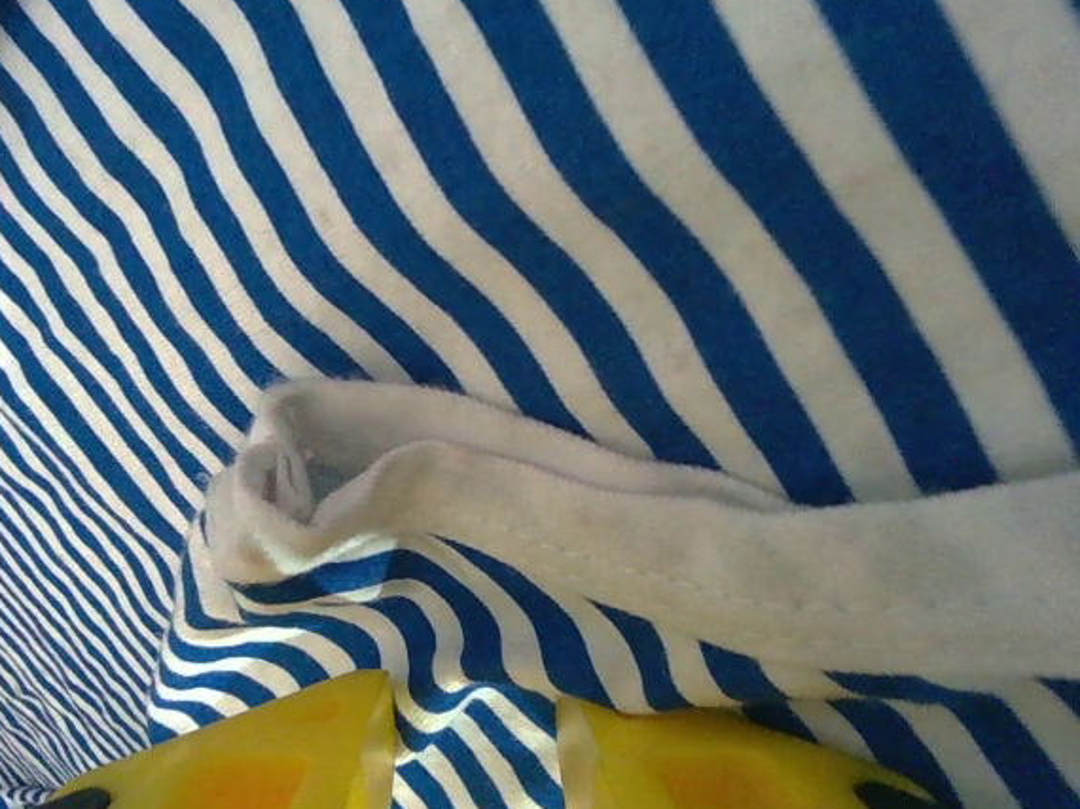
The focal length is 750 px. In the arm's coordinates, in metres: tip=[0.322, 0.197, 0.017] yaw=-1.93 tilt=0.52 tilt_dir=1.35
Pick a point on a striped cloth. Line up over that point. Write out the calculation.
Striped cloth: at (711, 218)
Where the gripper would land: (476, 709)
Offset right in the picture ≈ 0.019 m
Offset up in the picture ≈ 0.063 m
Picture right, in the arm's axes = (cos(yaw), sin(yaw)) = (cos(-1.93), sin(-1.93)) = (-0.352, -0.936)
Picture up, in the arm's axes = (-sin(yaw), cos(yaw)) = (0.936, -0.352)
Move = offset right × picture right + offset up × picture up = 0.019 × (-0.352, -0.936) + 0.063 × (0.936, -0.352) = (0.052, -0.040) m
New position = tip + move = (0.322, 0.197) + (0.052, -0.040) = (0.374, 0.157) m
Distance to move = √(0.052² + (-0.040)²) = 0.066 m
Lined up already (within 0.02 m)? 0.066 ≥ 0.02, so no
